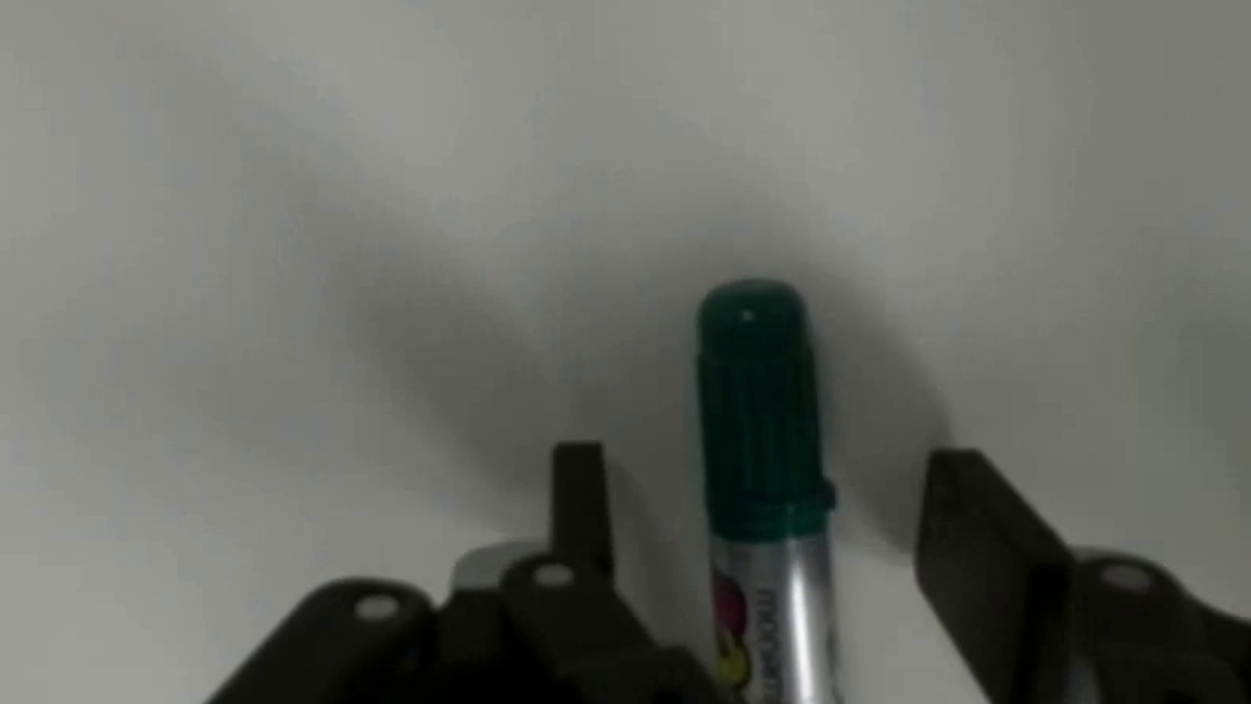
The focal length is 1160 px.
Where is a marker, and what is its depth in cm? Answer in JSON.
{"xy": [771, 497], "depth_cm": 15.6}
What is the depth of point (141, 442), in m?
0.175
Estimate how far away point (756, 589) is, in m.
0.160
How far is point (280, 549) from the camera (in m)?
0.179
